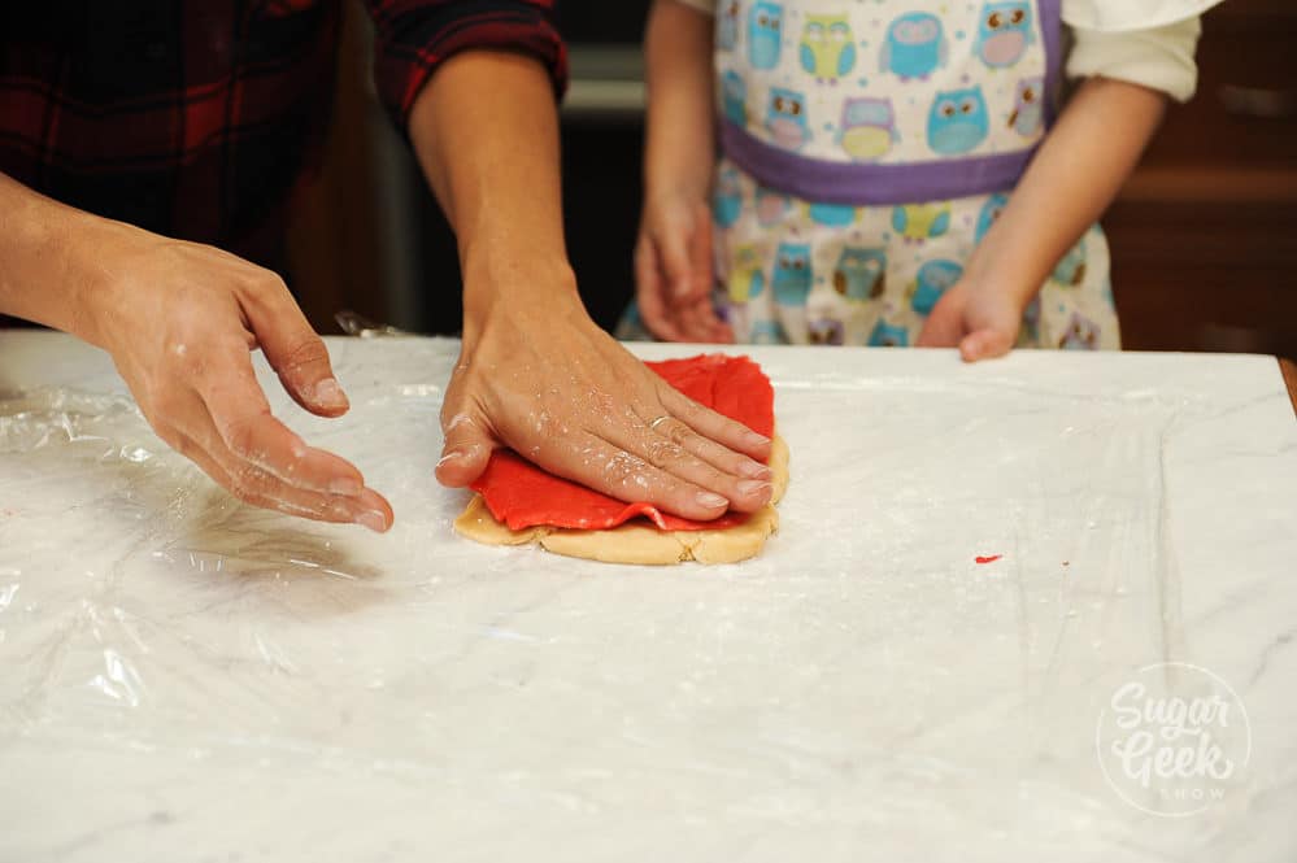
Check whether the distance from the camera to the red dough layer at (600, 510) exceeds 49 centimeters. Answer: yep
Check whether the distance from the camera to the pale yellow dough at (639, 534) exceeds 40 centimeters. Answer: yep
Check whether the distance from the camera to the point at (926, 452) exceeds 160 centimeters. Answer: nope
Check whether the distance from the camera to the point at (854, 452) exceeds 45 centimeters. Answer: yep
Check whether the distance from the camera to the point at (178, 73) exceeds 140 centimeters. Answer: nope
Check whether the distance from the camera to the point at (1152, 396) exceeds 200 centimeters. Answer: nope
